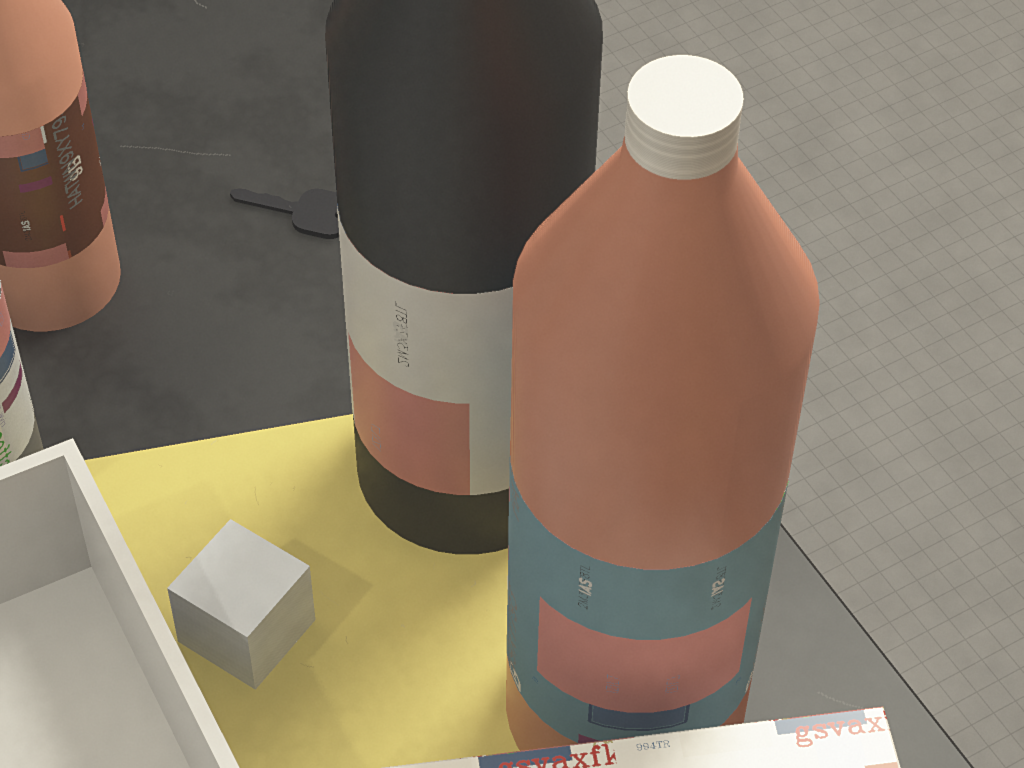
**Question:** The key at (304,212) and the bottle at (651,426): distance?
**Answer:** 15.0in

**Question:** Estimate how far from the lens point (41,485) is.
**Answer:** 31.8in

**Question:** The block at (242,603) and point (582,191): distance?
**Answer:** 10.1in

